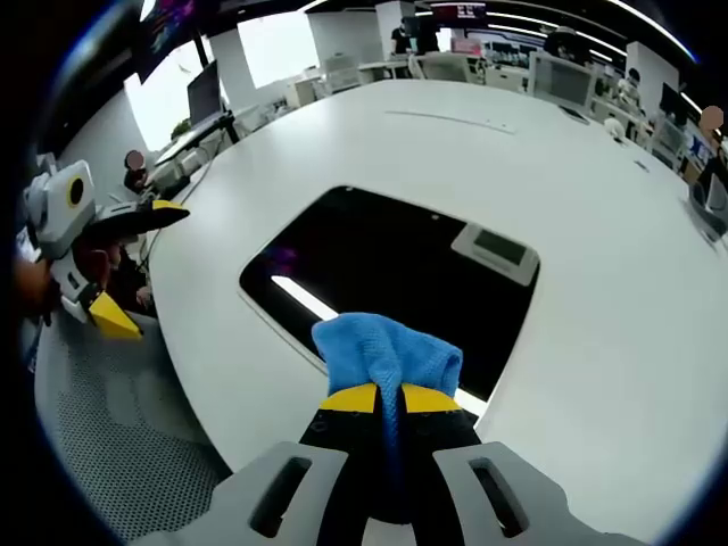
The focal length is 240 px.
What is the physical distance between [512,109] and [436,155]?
421mm

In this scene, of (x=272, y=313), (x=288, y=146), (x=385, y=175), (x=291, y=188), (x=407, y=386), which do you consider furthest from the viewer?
(x=288, y=146)

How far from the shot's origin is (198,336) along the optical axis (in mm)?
173

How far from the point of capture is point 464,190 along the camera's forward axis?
23.4 cm

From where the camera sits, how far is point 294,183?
0.983 feet

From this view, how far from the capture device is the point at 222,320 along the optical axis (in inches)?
7.10

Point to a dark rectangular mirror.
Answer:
(391,279)

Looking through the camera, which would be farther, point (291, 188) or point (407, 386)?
point (291, 188)

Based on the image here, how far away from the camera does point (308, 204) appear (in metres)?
0.251

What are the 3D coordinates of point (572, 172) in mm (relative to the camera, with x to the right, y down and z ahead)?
(290, -159, 245)

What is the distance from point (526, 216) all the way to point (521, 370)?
152 mm

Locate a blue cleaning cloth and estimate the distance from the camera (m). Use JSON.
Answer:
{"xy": [386, 355], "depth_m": 0.118}

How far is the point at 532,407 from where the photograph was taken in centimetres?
10.8

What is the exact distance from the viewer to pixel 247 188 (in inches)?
12.94

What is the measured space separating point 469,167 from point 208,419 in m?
0.373

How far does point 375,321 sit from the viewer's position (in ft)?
0.439

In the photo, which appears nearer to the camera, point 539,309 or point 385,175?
point 539,309

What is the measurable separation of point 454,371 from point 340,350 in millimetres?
62

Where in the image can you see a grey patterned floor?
(108, 454)

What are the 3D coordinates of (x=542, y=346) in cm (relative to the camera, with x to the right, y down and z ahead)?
(10.9, 4.5, 12.9)
